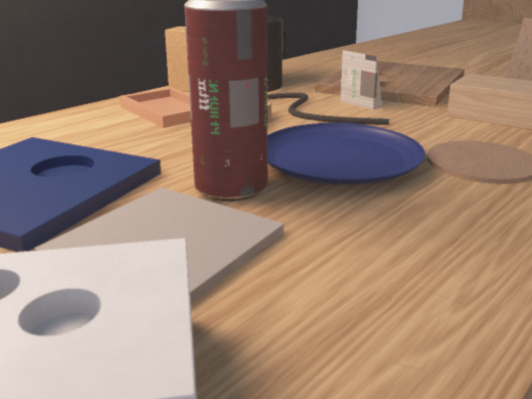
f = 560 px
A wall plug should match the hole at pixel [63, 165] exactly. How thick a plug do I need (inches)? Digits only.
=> 1.8
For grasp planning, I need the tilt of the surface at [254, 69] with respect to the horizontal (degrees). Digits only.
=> 90
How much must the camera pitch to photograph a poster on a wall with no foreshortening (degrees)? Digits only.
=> 25
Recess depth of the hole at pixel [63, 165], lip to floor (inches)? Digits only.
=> 0.3
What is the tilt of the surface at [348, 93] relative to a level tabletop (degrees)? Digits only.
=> 90
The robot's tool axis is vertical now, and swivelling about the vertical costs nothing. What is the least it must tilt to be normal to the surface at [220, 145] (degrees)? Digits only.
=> 90
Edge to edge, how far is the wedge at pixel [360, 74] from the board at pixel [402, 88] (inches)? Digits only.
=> 0.4
